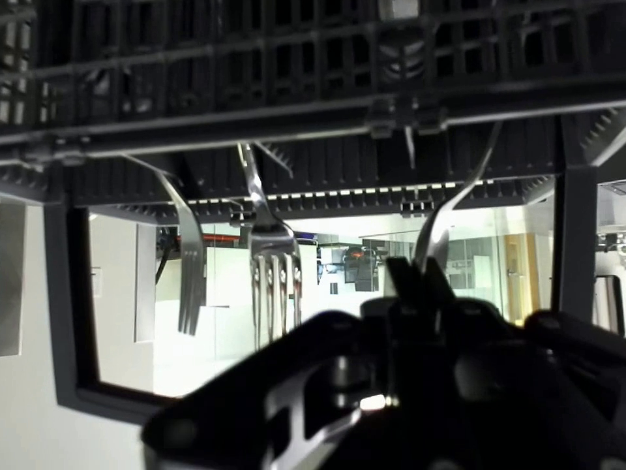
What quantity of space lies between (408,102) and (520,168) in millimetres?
86

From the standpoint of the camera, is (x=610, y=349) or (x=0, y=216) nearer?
(x=610, y=349)

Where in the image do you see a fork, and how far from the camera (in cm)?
(274, 249), 21.4 cm

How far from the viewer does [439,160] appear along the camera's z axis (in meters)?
0.188

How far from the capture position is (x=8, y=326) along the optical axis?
1766mm

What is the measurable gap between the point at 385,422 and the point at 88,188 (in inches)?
7.32

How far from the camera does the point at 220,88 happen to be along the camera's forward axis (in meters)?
0.132

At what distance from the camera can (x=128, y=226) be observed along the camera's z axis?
6.894 ft

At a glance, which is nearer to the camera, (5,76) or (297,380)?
(297,380)

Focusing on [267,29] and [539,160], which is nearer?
[267,29]

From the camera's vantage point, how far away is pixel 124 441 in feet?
6.537

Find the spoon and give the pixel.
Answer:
(439, 232)

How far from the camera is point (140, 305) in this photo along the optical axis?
210.3cm

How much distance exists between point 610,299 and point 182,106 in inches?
129.01

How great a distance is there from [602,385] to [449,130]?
0.364ft

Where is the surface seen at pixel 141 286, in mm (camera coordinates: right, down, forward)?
(-752, 227, 2113)

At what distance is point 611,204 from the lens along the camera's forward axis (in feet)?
3.251

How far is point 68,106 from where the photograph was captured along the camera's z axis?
0.140m

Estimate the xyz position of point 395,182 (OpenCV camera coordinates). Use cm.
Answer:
(3.3, -2.1, 19.2)
